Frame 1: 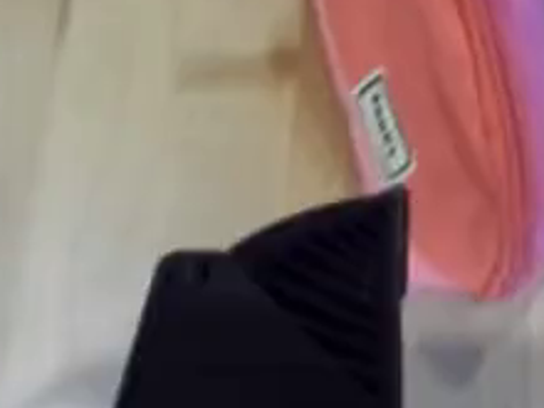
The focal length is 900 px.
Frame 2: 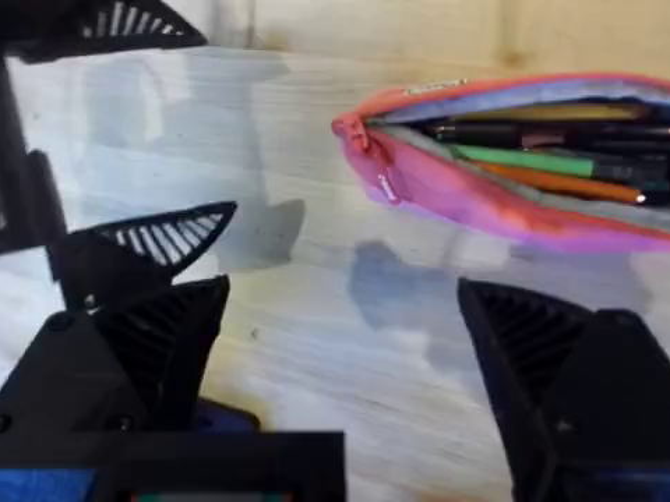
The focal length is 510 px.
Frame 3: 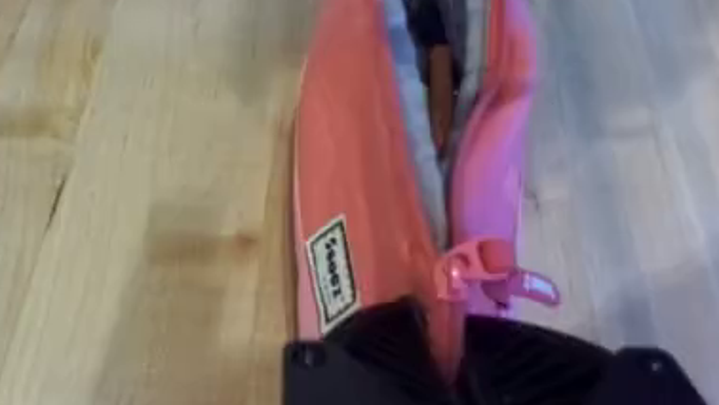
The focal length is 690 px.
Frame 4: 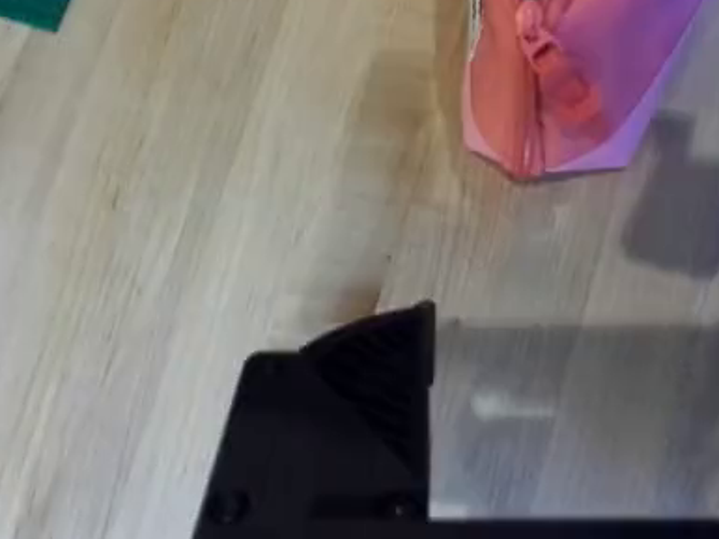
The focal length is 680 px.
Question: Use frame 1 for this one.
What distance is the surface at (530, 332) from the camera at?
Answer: 0.320 metres

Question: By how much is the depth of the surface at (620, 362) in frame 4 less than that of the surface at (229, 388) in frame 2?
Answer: 0.145 metres

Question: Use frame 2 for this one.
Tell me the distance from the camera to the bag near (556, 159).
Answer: 0.290 metres

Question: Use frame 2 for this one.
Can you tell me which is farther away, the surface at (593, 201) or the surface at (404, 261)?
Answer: the surface at (404, 261)

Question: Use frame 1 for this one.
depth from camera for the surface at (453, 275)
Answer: 0.276 metres

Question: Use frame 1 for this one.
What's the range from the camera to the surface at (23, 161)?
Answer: 0.349 metres

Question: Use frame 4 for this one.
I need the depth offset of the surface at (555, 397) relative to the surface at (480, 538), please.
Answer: 0.190 metres

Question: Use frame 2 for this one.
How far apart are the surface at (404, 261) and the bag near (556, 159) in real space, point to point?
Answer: 0.125 metres

